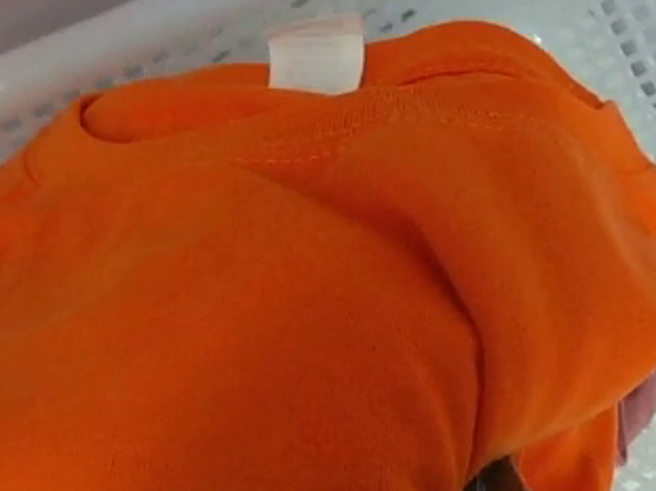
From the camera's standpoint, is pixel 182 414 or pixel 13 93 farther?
pixel 13 93

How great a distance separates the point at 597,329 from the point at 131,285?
0.226 ft

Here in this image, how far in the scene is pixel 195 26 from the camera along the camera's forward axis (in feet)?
0.91

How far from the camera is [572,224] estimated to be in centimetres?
12.5

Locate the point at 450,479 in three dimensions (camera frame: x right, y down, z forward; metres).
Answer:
(0.015, 0.030, 0.101)

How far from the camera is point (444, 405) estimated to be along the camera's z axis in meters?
0.11

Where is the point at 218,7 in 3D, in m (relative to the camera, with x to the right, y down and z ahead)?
(-0.033, -0.074, 0.277)

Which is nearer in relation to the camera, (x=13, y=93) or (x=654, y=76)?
(x=13, y=93)

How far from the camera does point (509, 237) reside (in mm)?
120

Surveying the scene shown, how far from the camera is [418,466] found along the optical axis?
0.10m

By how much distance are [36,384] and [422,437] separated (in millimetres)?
54

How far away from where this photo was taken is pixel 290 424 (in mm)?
107

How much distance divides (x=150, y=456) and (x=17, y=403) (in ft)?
0.07

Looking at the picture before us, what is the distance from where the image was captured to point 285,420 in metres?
0.11

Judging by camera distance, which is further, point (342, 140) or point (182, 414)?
point (342, 140)

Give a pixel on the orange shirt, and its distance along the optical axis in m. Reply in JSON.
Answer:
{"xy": [180, 338], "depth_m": 0.116}

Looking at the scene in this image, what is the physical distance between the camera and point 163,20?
271 millimetres

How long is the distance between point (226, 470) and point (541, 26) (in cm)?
35.4
